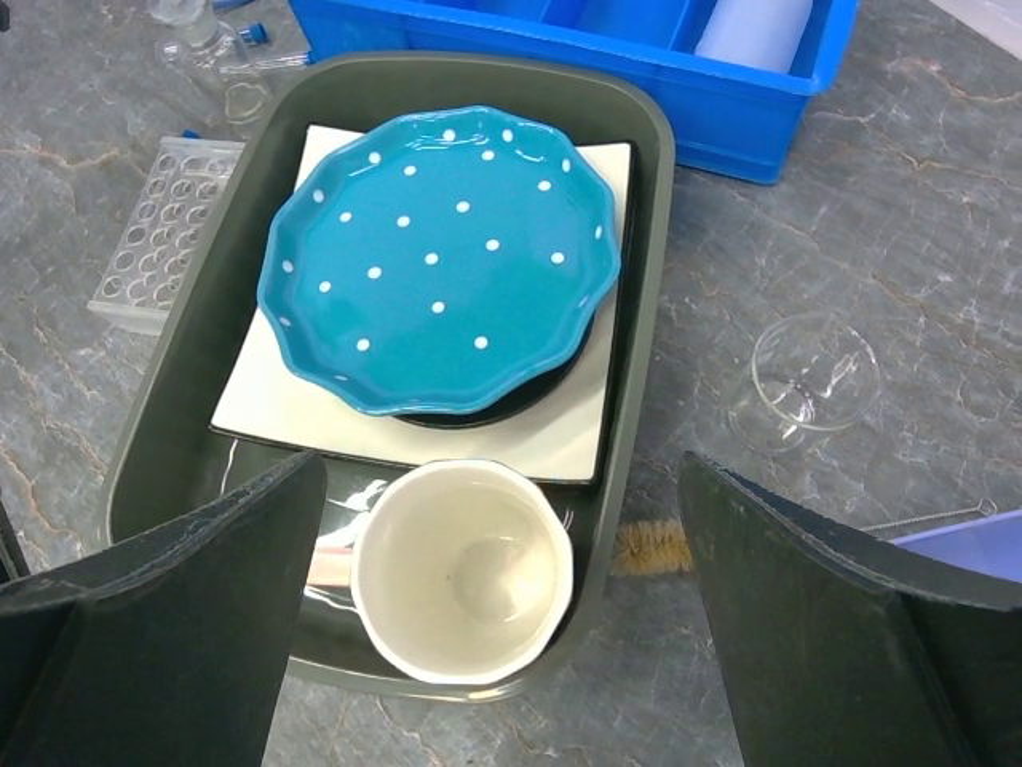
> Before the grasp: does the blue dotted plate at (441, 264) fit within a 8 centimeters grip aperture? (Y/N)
N
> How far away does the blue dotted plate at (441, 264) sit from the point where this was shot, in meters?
Its depth is about 0.346 meters.
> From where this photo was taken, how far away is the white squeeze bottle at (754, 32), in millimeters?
374 millimeters or so.
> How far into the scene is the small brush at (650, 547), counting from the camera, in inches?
12.4 inches from the camera.
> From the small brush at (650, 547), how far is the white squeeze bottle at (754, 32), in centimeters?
About 31.1 centimeters.
